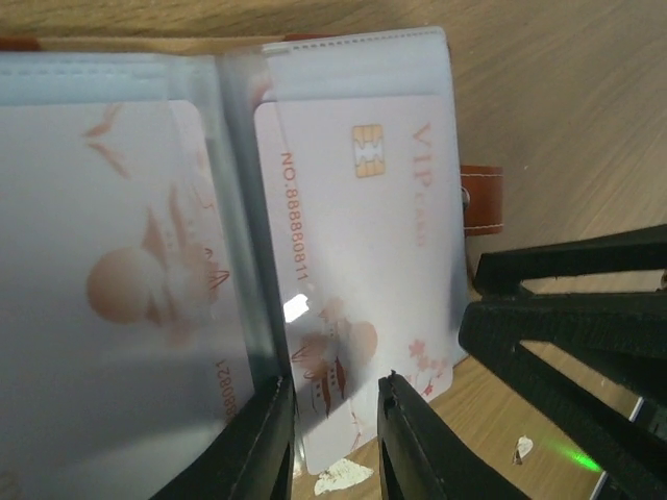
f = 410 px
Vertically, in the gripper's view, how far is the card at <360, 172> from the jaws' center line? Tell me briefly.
Moving 0.05 meters up aligns it.

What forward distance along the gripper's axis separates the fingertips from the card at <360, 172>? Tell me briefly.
0.02 meters in the pointing direction.

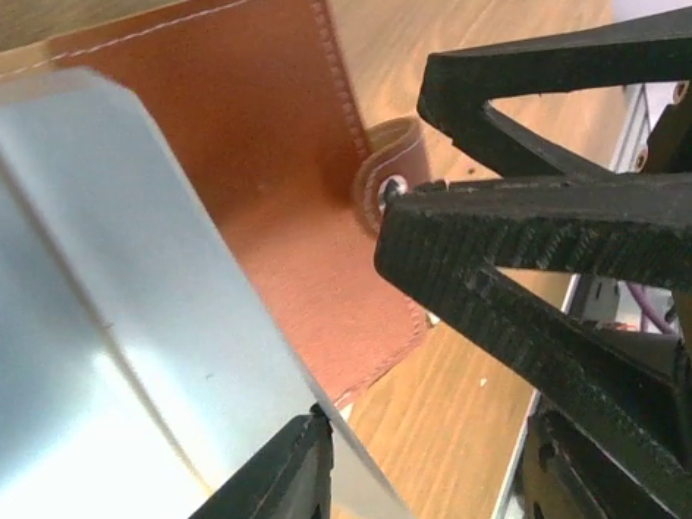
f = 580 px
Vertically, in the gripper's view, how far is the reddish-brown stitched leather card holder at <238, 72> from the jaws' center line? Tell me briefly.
Moving 0.05 meters up aligns it.

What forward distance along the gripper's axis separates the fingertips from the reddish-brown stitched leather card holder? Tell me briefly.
0.05 meters in the pointing direction.

